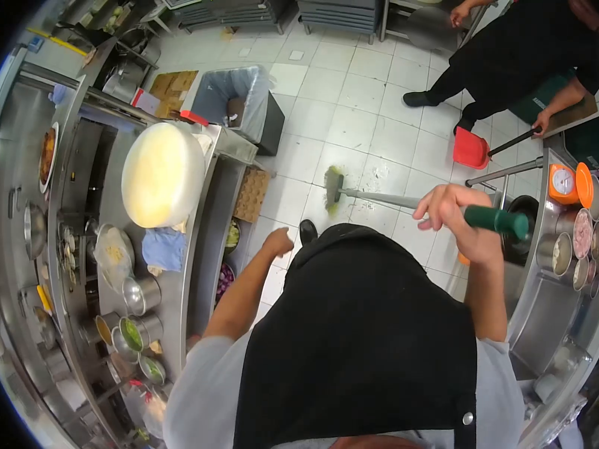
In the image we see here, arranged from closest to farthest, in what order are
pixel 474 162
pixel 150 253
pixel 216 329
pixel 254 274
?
pixel 216 329 < pixel 254 274 < pixel 150 253 < pixel 474 162

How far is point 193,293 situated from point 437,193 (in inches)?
46.65

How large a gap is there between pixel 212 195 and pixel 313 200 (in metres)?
0.698

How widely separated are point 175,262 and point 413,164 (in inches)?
58.75

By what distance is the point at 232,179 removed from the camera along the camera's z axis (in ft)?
3.562

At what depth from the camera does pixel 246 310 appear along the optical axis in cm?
48.5

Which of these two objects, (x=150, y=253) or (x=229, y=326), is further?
(x=150, y=253)

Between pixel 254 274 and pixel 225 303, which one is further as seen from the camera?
pixel 254 274

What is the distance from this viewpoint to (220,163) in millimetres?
1062

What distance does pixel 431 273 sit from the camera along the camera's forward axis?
1.407 meters

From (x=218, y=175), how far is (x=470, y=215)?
1.063 m

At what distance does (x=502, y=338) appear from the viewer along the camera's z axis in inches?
9.98

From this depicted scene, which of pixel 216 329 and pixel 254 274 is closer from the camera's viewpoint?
pixel 216 329

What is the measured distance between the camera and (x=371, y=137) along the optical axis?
4.734 feet

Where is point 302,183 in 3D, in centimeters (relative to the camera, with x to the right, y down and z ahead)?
(1.8, -27.6, 154.3)

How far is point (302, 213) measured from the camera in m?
1.547

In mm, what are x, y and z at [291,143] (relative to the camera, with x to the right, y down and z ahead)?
(-60, -574, 1568)

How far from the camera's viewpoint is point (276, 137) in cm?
150.1

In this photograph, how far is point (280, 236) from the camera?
2.266 ft

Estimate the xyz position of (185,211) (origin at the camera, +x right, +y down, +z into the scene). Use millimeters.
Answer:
(-401, -47, 738)

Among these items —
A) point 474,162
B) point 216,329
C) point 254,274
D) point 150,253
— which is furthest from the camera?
point 474,162

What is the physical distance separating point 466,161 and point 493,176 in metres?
0.222

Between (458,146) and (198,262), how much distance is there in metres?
1.693
